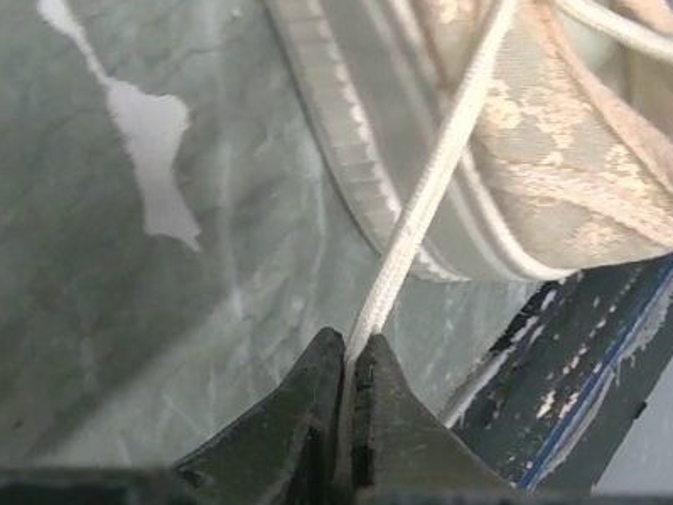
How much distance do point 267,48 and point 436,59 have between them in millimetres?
43

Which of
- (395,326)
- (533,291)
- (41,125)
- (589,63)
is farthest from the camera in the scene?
(533,291)

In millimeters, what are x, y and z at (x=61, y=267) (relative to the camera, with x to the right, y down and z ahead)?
(-51, 3, 141)

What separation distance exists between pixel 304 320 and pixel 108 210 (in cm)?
6.1

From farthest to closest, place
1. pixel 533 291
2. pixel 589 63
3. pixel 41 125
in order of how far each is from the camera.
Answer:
pixel 533 291 → pixel 589 63 → pixel 41 125

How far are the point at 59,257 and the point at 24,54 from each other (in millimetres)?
37

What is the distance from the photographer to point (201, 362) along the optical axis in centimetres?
16.7

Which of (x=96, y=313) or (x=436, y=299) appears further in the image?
(x=436, y=299)

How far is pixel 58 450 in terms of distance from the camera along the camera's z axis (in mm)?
147

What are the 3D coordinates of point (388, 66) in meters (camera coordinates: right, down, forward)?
(0.011, -0.037, 0.145)

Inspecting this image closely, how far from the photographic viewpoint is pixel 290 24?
156 mm

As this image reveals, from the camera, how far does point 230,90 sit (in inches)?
6.25

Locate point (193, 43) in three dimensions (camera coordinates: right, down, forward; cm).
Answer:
(-2.9, -4.3, 15.1)

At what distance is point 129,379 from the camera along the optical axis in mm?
155

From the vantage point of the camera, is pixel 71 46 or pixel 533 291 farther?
pixel 533 291

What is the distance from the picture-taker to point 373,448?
0.086 metres

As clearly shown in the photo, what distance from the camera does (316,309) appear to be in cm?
18.9

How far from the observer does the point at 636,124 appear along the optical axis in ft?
0.488

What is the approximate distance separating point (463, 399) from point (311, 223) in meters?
0.097

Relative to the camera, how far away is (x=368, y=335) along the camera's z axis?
14.0 centimetres

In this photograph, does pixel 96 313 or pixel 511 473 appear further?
pixel 511 473

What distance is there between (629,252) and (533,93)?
0.153 ft

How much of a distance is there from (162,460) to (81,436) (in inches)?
0.85
